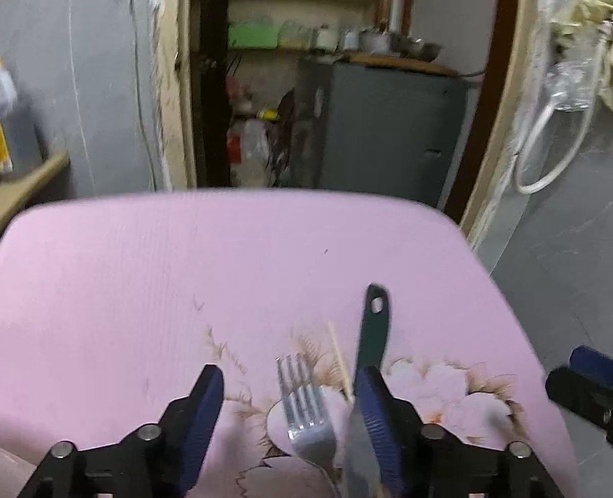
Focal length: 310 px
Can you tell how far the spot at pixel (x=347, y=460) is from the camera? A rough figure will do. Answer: 0.14 m
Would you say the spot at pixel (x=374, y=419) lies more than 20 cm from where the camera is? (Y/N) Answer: N
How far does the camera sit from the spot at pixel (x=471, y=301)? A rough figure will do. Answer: 0.24 m
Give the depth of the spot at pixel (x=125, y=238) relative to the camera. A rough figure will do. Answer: 0.23 m
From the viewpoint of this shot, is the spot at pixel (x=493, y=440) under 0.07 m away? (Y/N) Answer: N
